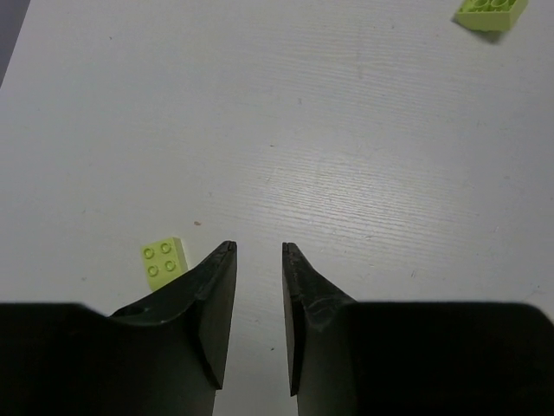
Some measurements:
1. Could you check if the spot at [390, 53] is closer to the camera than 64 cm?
yes
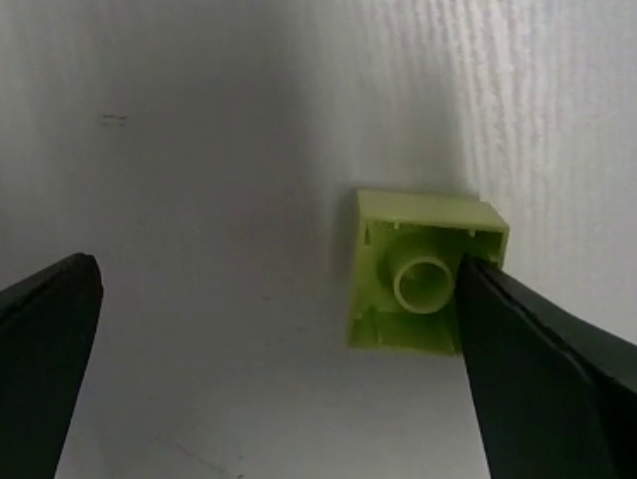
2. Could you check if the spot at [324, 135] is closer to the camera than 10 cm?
no
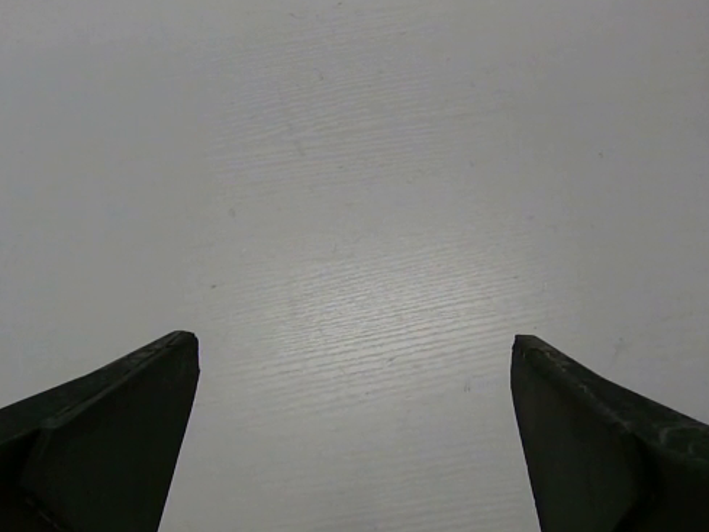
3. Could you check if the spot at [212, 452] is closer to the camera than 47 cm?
yes
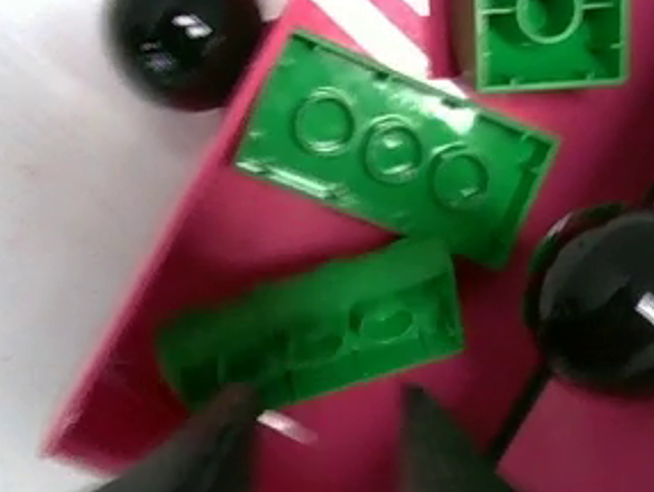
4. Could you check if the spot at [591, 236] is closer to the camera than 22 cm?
yes
